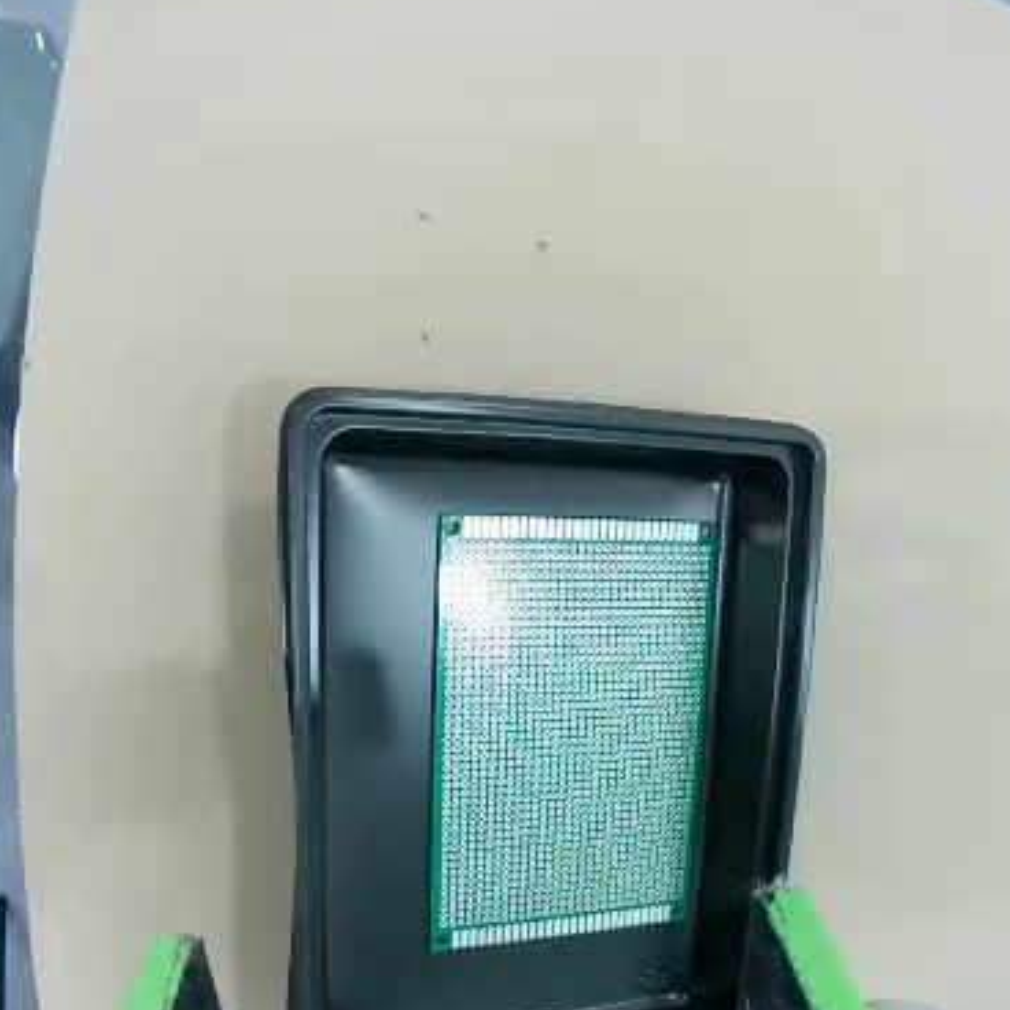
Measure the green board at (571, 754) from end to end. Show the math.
Physical size ≈ 11.7 cm
Edge pixels: (566, 935), (578, 521)
Size in the image = sqrt((578 - 566)^2 + (935 - 521)^2) = 414 px
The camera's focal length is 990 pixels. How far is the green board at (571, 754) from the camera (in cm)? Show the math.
Distance = focal length * physical size / size in the image = 990 * 11.7 / 414 = 28.0 cm
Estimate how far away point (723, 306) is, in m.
0.266
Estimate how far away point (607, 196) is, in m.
0.250
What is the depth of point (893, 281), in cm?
28.5
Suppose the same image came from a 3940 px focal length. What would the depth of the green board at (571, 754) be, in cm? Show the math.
Distance = focal length * physical size / size in the image = 3940 * 11.7 / 414 = 111.3 cm
